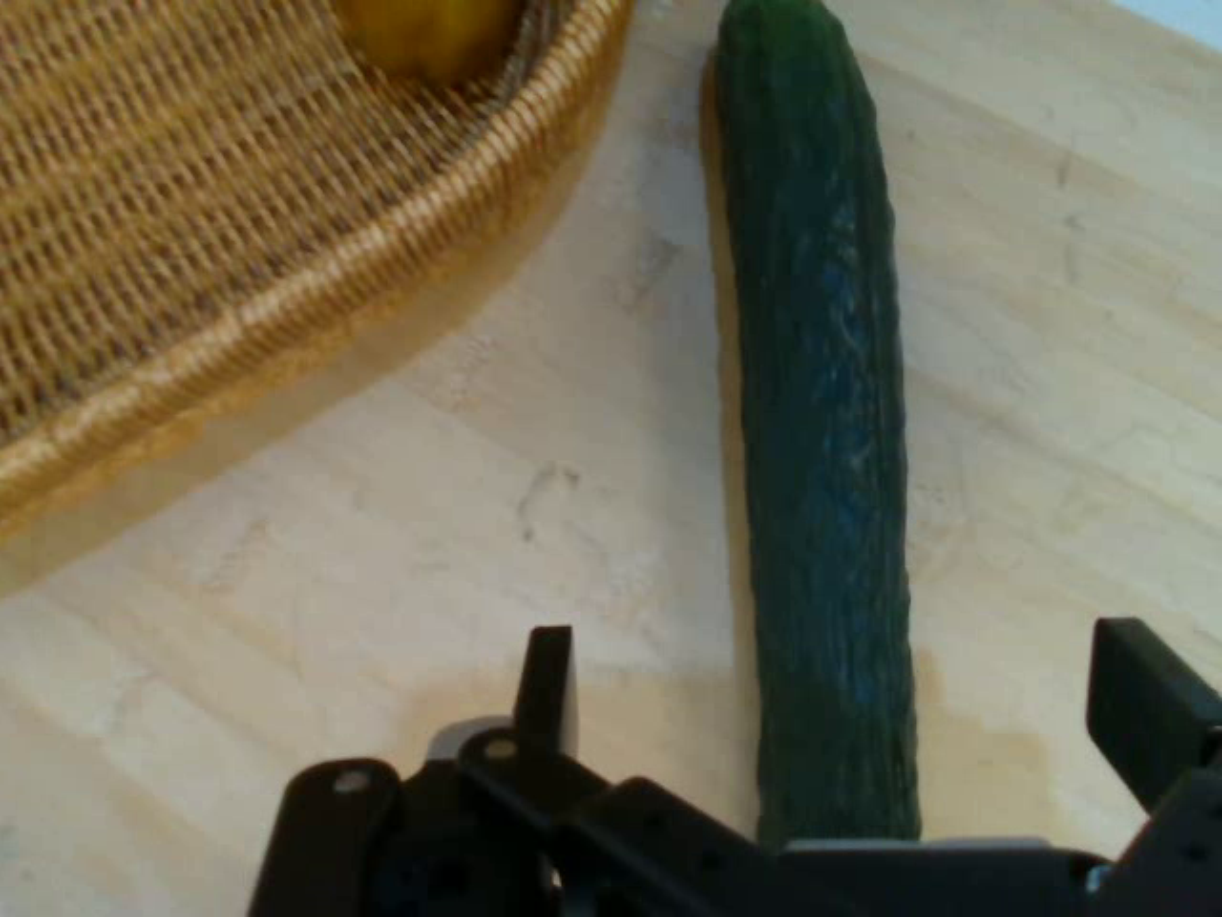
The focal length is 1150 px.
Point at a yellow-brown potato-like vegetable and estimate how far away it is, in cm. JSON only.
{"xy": [447, 42], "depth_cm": 30.0}
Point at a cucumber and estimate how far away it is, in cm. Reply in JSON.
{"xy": [812, 224], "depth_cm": 27.3}
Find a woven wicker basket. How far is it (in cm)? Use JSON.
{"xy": [218, 190], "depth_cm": 32.5}
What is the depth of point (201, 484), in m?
0.31
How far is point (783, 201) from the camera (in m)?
0.28
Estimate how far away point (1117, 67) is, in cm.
31.3
